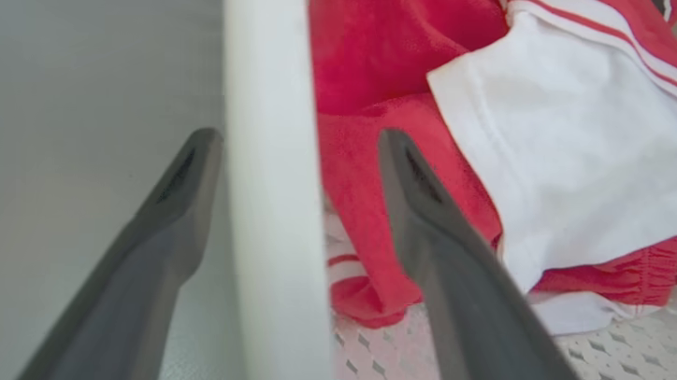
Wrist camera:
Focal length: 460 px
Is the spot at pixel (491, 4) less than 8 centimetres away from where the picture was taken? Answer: no
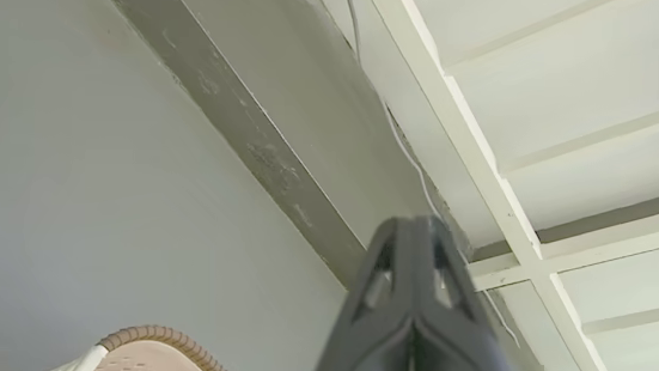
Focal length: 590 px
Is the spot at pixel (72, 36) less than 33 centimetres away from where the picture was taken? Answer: no
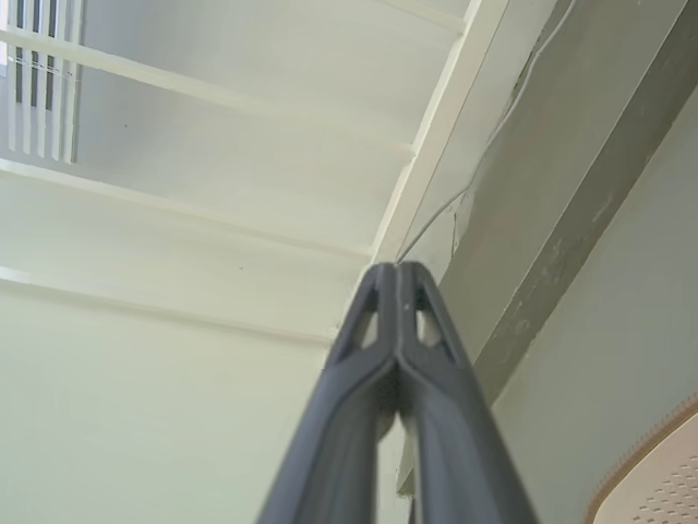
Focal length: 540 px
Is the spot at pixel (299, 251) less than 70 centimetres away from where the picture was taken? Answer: no
